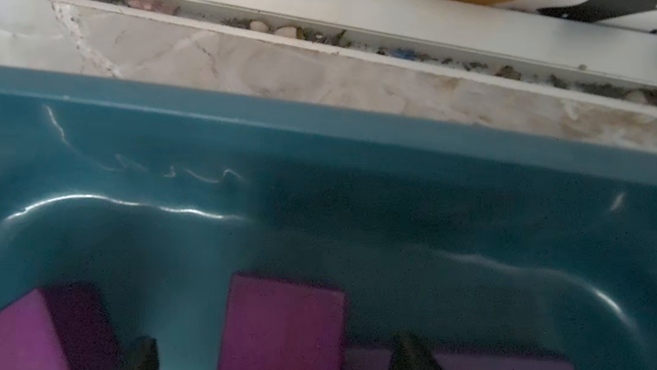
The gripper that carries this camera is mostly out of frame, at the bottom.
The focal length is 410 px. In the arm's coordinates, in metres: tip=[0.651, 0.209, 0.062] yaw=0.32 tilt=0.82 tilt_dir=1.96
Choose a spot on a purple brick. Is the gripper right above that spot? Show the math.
Purple brick: at (278, 351)
Where the gripper would land: (280, 355)
Gap right in the image: about -0.001 m
Gap up in the image: about 0.001 m
Image right, in the arm's axes = (cos(yaw), sin(yaw)) = (cos(0.32), sin(0.32)) = (0.949, 0.315)
Image up, in the arm's axes = (-sin(yaw), cos(yaw)) = (-0.315, 0.949)
Move = gap right * image right + gap up * image up = -0.001 * (0.949, 0.315) + 0.001 * (-0.315, 0.949) = (-0.001, 0.001) m
New position = tip + move = (0.651, 0.209) + (-0.001, 0.001) = (0.650, 0.210) m
Length of the move = sqrt((-0.001)^2 + 0.001^2) = 0.001 m
Lined up (within 0.02 m)? 0.001 < 0.02, so yes
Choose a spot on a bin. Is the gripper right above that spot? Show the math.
Bin: at (332, 143)
Where the gripper would land: (280, 355)
Gap right in the image: about 0.012 m
Gap up in the image: about 0.039 m
Image right, in the arm's axes = (cos(yaw), sin(yaw)) = (cos(0.32), sin(0.32)) = (0.949, 0.315)
Image up, in the arm's axes = (-sin(yaw), cos(yaw)) = (-0.315, 0.949)
Move = gap right * image right + gap up * image up = 0.012 * (0.949, 0.315) + 0.039 * (-0.315, 0.949) = (-0.001, 0.041) m
New position = tip + move = (0.651, 0.209) + (-0.001, 0.041) = (0.650, 0.250) m
Length of the move = sqrt((-0.001)^2 + 0.041^2) = 0.041 m
Lined up (within 0.02 m)? 0.041 >= 0.02, so no
